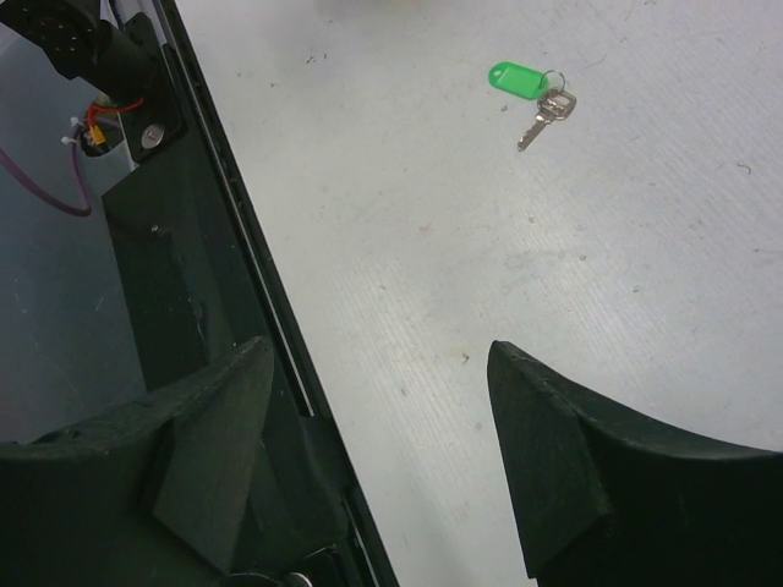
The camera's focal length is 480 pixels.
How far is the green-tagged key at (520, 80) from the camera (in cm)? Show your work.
Real size ≈ 4.8 cm
Edge pixels: (489, 71), (547, 89)
Size in pixels = sqrt((547 - 489)^2 + (89 - 71)^2) = 61 px
Depth = focal length * real size / size in pixels = 480 * 4.8 / 61 = 37.8 cm
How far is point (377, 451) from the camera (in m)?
0.336
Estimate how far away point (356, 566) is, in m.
0.323
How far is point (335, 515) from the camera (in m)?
0.335
